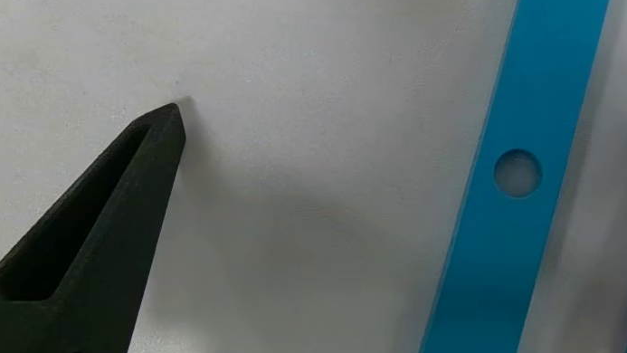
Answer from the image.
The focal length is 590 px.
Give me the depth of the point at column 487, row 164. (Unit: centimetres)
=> 11.7
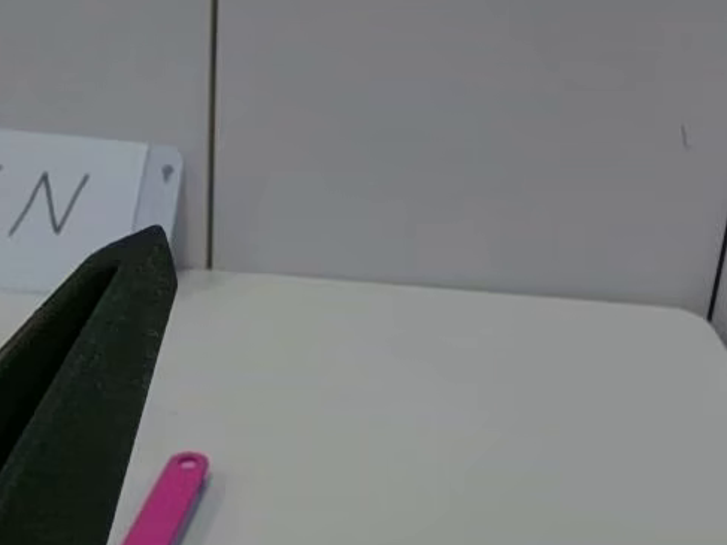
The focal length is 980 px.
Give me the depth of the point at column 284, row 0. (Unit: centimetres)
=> 69.1
